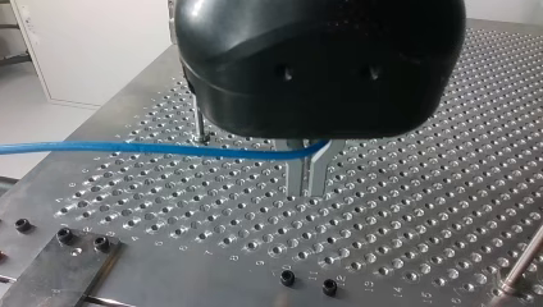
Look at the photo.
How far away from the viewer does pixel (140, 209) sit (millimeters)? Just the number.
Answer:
328
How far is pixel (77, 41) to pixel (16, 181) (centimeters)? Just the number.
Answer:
133.3
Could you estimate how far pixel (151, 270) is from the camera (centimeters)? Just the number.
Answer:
28.2
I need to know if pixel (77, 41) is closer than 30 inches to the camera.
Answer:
No
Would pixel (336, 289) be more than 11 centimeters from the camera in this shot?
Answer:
Yes
